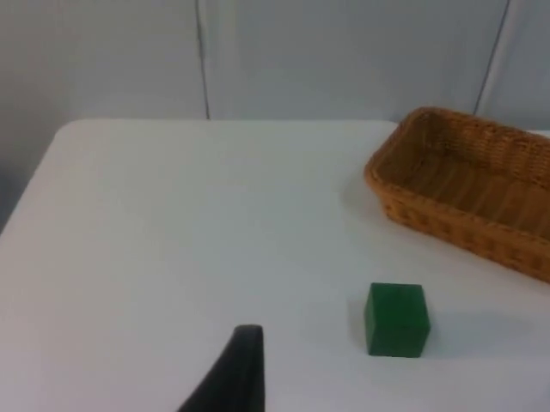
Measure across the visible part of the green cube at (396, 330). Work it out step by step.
Physical size ≈ 6.6 cm
Edges: (395, 356), (399, 284)
Size in pixels = √((399 - 395)² + (356 - 284)²) = 72 px
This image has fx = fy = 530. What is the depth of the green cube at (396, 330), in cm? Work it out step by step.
Distance from the camera = focal length · physical size / size in pixels = 530 · 6.6 / 72 = 48.6 cm
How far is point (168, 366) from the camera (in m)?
0.486
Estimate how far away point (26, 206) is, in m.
0.644
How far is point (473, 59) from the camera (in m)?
0.727
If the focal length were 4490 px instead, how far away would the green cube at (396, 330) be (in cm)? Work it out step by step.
Distance from the camera = focal length · physical size / size in pixels = 4490 · 6.6 / 72 = 411.6 cm
